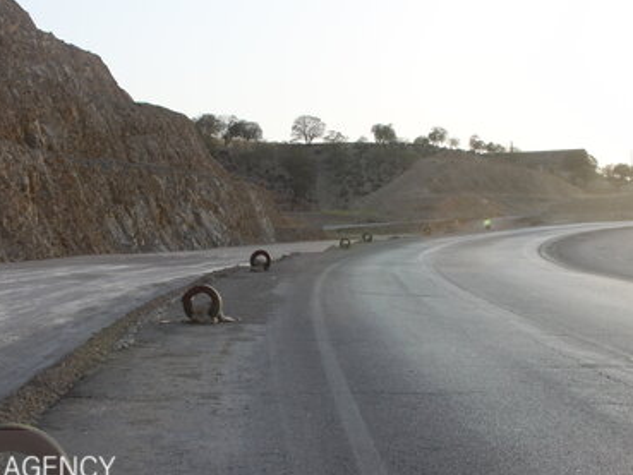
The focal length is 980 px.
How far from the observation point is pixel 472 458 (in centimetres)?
688

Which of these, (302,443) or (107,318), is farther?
(107,318)

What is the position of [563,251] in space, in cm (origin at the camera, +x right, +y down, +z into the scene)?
(1249, 71, 4994)

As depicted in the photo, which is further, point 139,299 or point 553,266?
point 553,266

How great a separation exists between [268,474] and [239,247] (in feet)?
183

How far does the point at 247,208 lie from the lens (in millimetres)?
73588

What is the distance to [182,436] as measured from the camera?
24.7ft

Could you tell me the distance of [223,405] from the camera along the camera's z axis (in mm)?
8848

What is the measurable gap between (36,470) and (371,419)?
2.91 metres

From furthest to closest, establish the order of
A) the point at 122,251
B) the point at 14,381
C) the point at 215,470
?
1. the point at 122,251
2. the point at 14,381
3. the point at 215,470

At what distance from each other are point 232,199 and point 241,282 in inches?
1771

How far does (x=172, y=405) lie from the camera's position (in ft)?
29.0

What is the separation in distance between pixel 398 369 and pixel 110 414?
12.7ft

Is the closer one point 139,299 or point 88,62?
point 139,299

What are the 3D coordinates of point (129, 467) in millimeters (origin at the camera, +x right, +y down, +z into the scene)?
(-1277, 1570, 6568)

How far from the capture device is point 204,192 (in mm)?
67254

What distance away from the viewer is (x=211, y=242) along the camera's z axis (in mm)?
63171

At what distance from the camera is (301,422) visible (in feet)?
26.3

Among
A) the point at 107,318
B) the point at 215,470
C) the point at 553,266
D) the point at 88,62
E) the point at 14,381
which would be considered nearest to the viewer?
the point at 215,470

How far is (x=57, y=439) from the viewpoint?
7211mm

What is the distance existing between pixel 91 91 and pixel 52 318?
47.6 meters

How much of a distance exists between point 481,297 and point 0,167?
25565 mm

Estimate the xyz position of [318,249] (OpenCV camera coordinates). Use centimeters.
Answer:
(9, 72, 5747)
